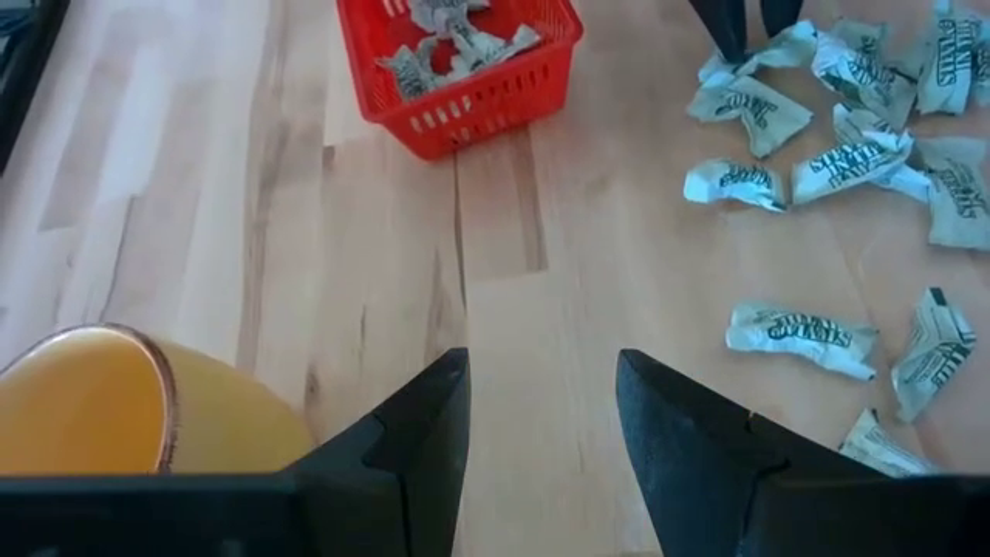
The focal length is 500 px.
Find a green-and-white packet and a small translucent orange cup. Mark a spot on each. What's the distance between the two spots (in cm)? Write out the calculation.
Green-and-white packet: at (944, 338), depth ≈ 18.6 cm
Small translucent orange cup: at (121, 404), depth ≈ 19.4 cm
Gap in the image plane ≈ 31.7 cm
Depth gap = 19.4 − 18.6 = 0.8 cm
Total distance = √(gap in the image plane² + depth gap²) = √(31.7² + 0.8²) = 31.7 cm
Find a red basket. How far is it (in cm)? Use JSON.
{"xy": [511, 93], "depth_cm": 25.5}
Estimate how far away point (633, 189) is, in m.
0.26
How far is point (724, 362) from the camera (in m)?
0.21
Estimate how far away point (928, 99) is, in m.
0.23
